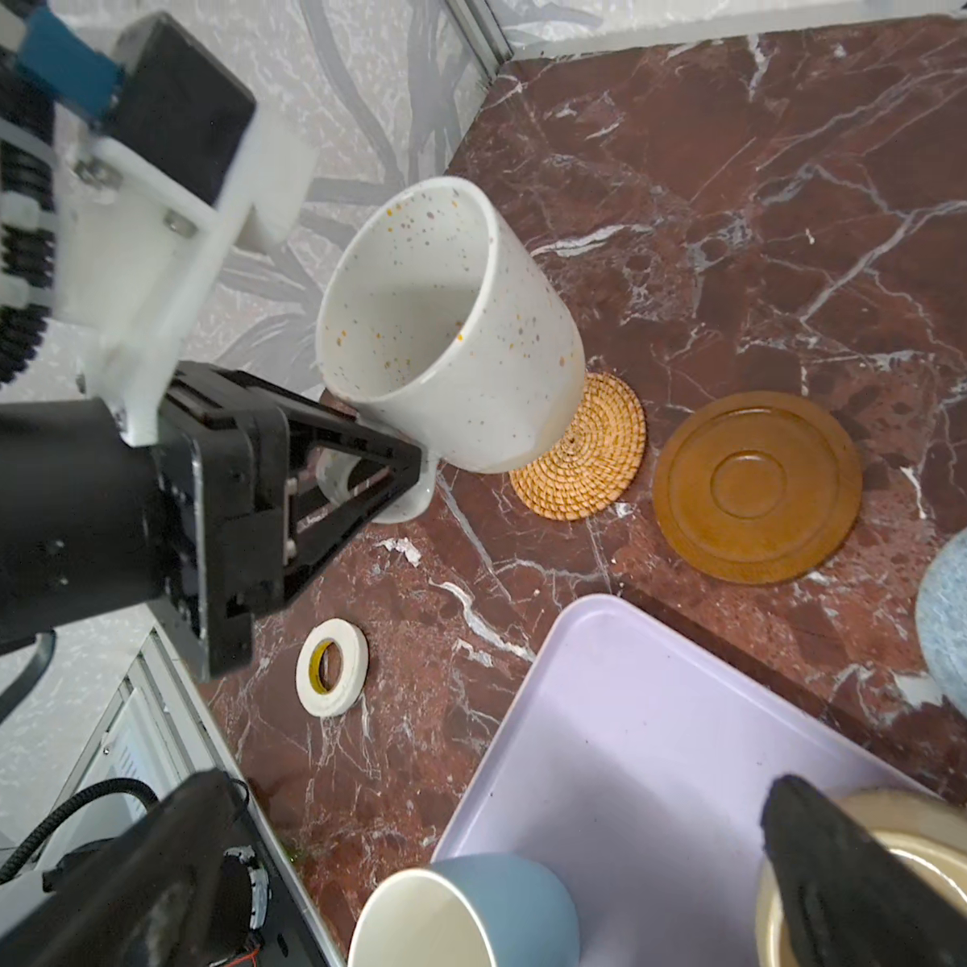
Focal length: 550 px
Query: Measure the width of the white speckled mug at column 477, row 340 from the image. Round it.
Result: 8 centimeters
